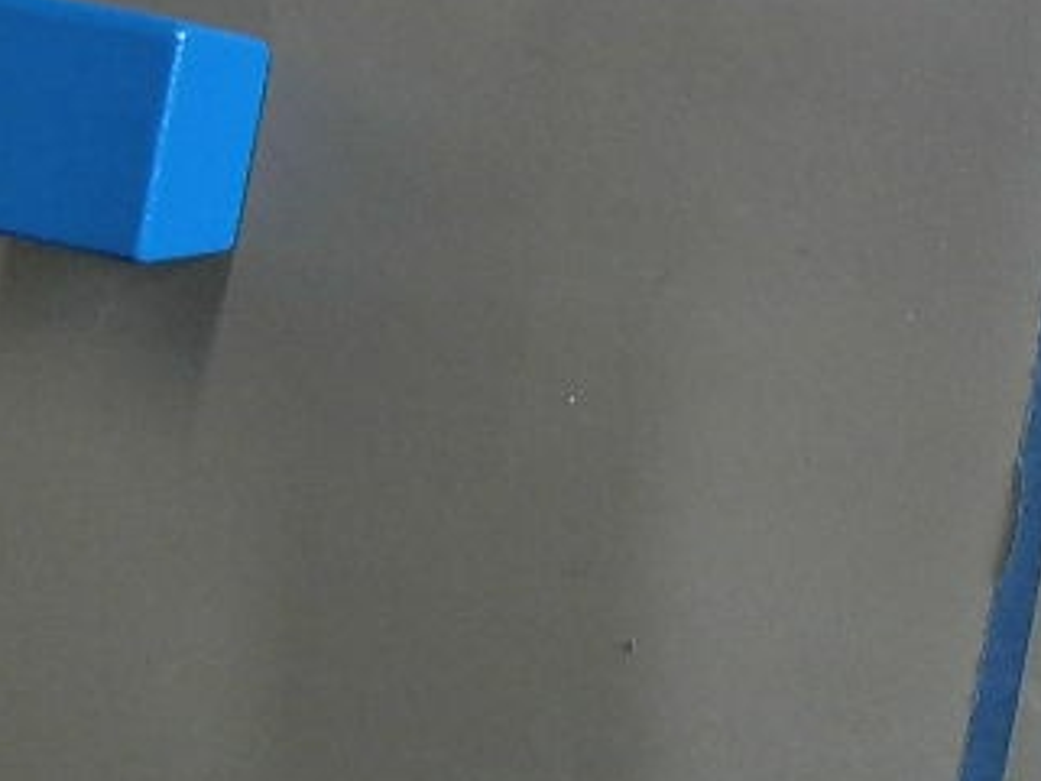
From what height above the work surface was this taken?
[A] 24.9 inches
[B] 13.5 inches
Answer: B
